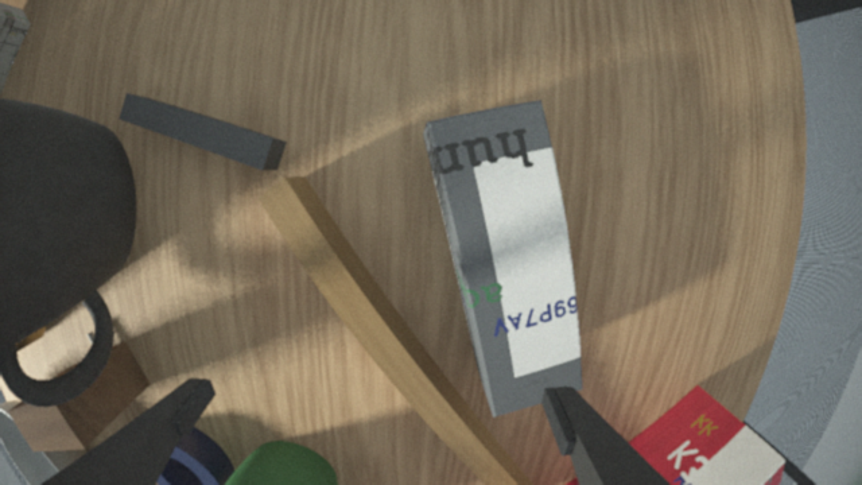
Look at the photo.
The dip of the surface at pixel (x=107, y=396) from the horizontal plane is 90 deg.
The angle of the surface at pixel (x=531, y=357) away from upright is 90 deg.
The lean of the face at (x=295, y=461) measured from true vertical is 11 deg.
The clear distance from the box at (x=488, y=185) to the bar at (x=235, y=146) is 0.050 m.
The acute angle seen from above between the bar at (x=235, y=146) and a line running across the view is 21 deg.
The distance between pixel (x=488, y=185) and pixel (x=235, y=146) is 0.085 m.
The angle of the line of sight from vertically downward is 12 deg.
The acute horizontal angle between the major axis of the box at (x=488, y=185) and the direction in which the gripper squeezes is 78 deg.
